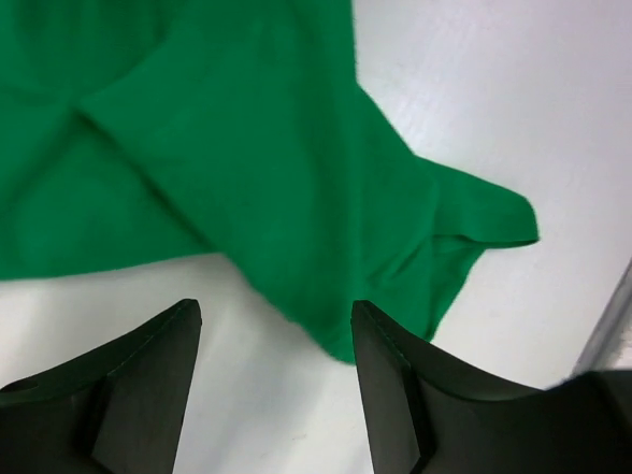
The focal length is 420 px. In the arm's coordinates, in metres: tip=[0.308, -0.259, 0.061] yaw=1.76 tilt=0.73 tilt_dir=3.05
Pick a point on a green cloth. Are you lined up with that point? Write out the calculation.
Green cloth: pixel (124, 133)
Spot straight below the gripper: (257, 284)
Offset right in the picture ≈ -0.052 m
Offset up in the picture ≈ 0.064 m
Picture right, in the arm's axes = (cos(yaw), sin(yaw)) = (cos(1.76), sin(1.76)) = (-0.188, 0.982)
Picture up, in the arm's axes = (-sin(yaw), cos(yaw)) = (-0.982, -0.188)
Move = offset right × picture right + offset up × picture up = -0.052 × (-0.188, 0.982) + 0.064 × (-0.982, -0.188) = (-0.053, -0.063) m
Goal = tip + move = (0.308, -0.259) + (-0.053, -0.063) = (0.255, -0.322) m
Distance to move = √((-0.053)² + (-0.063)²) = 0.082 m
Lined up (within 0.02 m)? 0.082 ≥ 0.02, so no
